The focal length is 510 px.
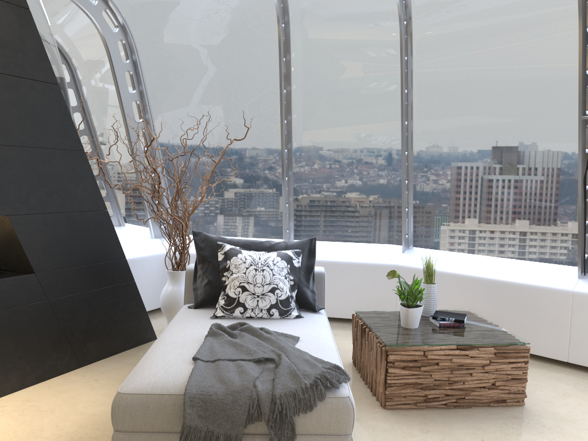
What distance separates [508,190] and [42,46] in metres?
3.89

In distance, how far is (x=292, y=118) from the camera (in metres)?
5.18

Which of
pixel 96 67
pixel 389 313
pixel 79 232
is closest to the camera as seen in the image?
pixel 79 232

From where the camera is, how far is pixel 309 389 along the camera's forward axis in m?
2.42

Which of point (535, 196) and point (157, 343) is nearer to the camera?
point (157, 343)

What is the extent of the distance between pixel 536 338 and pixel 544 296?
14.1 inches

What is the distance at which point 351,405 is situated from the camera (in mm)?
2422

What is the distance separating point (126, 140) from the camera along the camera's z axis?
5.22 metres

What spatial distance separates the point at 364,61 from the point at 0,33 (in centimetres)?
305

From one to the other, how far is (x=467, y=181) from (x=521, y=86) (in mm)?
978

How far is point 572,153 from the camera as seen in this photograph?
13.6 ft

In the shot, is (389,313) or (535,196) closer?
(389,313)

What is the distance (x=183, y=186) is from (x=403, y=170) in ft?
7.89

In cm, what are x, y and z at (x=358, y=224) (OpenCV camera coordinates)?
(69, 4, 549)

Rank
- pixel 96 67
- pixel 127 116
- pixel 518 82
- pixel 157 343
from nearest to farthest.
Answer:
pixel 157 343 < pixel 518 82 < pixel 96 67 < pixel 127 116

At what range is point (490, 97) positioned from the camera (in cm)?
442

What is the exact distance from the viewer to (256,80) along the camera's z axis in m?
5.10

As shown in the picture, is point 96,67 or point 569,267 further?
point 96,67

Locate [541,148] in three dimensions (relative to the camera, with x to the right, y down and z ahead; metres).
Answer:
(2.08, -0.61, 4.29)

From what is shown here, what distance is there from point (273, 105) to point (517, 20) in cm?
232

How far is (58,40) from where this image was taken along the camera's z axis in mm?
4469

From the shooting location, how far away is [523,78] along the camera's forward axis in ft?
13.8

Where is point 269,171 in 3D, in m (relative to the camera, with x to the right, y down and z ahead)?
(-0.26, -0.52, 5.43)
